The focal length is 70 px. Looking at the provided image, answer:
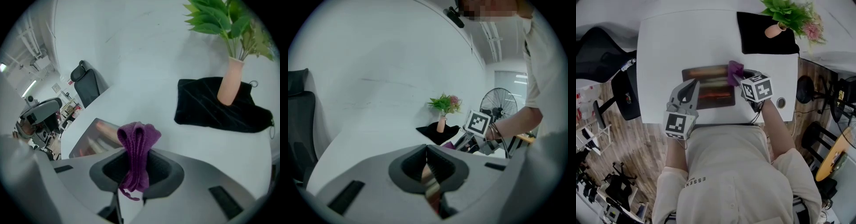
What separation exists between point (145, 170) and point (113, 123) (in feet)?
0.56

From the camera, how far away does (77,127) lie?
0.927 feet

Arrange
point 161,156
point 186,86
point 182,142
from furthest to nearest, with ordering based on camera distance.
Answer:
point 186,86
point 182,142
point 161,156

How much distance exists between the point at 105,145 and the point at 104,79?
2.205ft

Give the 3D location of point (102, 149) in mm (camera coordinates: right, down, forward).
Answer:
(-102, 102, 156)

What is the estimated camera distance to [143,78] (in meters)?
0.39

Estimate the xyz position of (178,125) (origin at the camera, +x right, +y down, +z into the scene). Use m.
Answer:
(0.093, 0.032, 0.147)

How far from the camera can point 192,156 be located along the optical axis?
95 millimetres

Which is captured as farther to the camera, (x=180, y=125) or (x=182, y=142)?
(x=180, y=125)

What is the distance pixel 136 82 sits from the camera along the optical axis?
414 millimetres

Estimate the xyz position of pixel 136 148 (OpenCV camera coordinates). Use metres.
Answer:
(-0.004, 0.048, 0.084)

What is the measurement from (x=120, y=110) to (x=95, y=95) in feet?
2.15

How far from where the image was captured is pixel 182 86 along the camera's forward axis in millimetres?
216

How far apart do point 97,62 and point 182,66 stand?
2.113ft

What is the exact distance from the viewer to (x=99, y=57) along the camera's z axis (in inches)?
16.42

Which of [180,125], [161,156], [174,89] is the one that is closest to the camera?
[161,156]

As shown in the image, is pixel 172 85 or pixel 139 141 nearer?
pixel 139 141

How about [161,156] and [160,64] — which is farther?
[160,64]

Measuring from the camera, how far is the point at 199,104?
0.16 m

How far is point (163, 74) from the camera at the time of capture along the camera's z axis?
30.9cm

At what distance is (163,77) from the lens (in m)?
0.33

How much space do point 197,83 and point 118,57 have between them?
44.4 centimetres

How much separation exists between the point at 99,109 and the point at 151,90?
27.5cm
